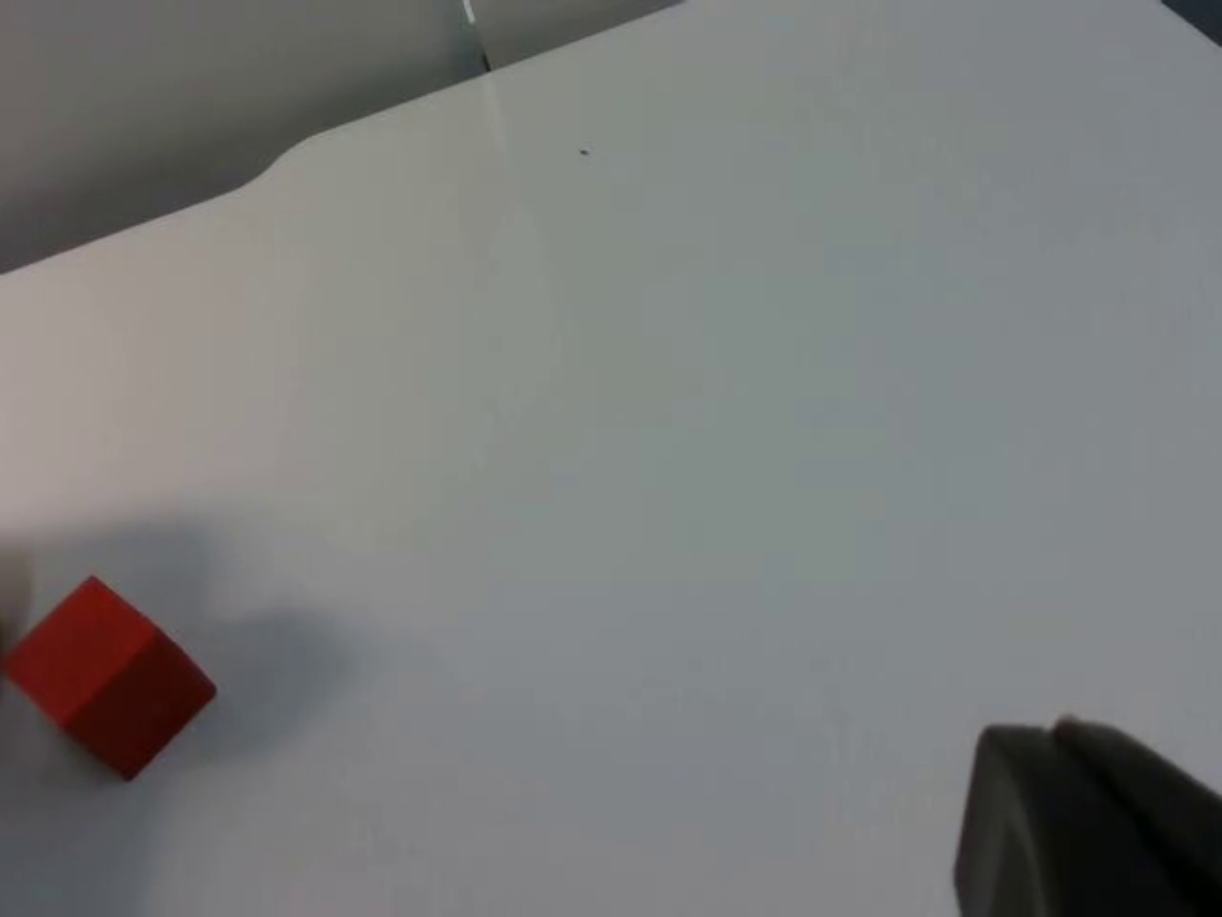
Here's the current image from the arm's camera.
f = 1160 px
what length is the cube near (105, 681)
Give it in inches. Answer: 2.7
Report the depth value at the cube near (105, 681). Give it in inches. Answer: 17.3
